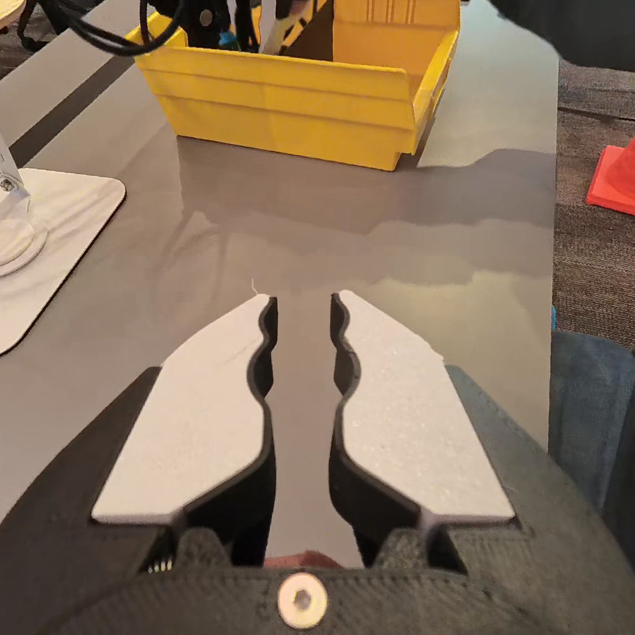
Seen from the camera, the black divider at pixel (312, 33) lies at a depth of 442 millimeters.
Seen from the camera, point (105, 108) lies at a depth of 515 millimeters.
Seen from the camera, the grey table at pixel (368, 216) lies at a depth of 375 millimeters.
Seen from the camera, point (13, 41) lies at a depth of 2361 millimeters.
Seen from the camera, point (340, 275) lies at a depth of 339 millimeters.
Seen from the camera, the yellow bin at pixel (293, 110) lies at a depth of 381 millimeters.
